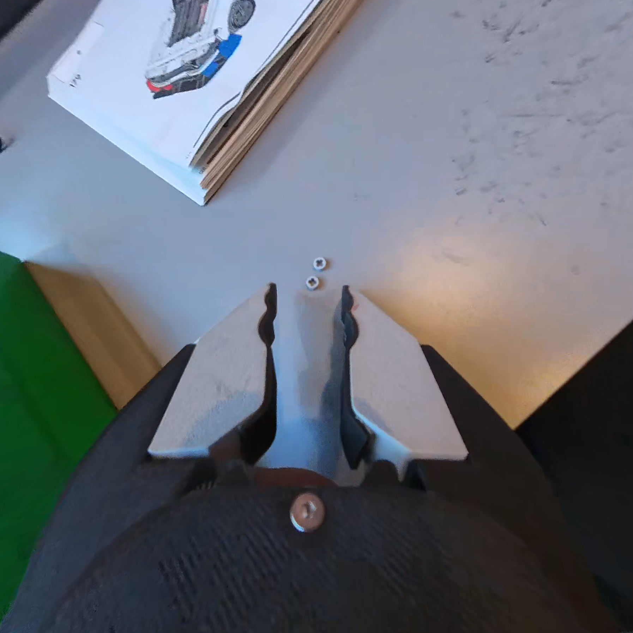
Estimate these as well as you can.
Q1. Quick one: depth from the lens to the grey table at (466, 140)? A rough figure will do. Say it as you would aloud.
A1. seventeen centimetres

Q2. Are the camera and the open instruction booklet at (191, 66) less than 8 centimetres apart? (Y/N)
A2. N

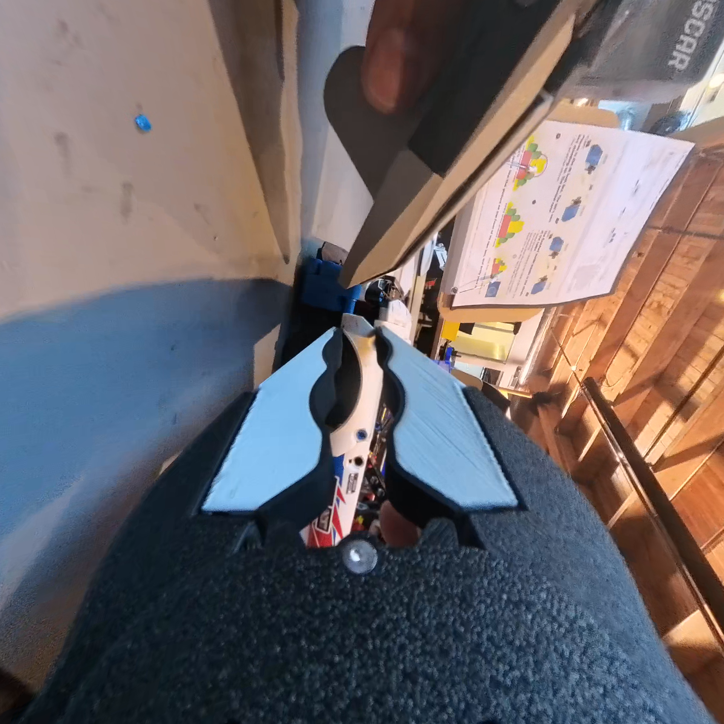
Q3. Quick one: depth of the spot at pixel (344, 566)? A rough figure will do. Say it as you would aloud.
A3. five centimetres

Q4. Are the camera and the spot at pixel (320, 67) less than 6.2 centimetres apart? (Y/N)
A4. N

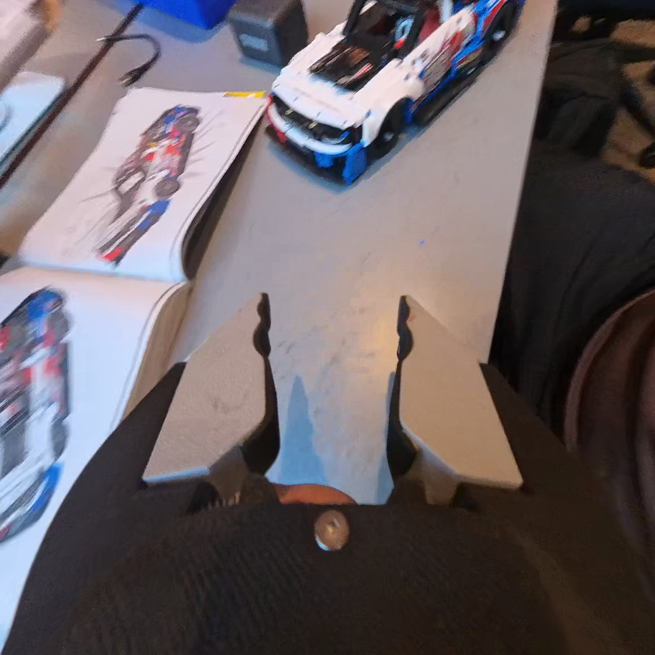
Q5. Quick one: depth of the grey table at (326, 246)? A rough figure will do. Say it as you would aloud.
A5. twenty-seven centimetres

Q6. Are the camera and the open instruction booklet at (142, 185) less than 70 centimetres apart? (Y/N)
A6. Y

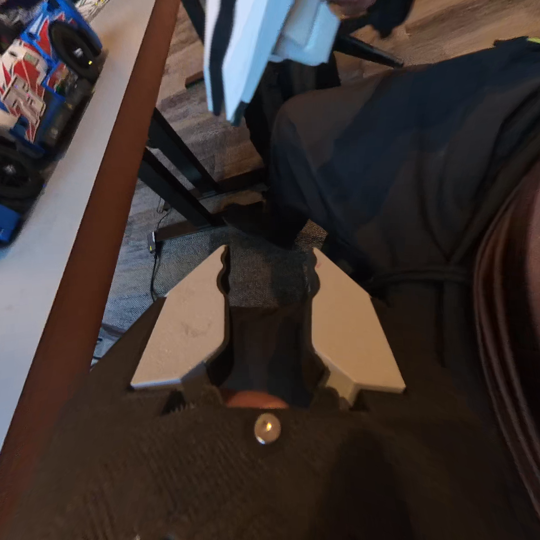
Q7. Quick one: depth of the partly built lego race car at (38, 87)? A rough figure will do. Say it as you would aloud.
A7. twenty-one centimetres

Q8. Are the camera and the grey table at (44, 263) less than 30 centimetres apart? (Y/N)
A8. Y

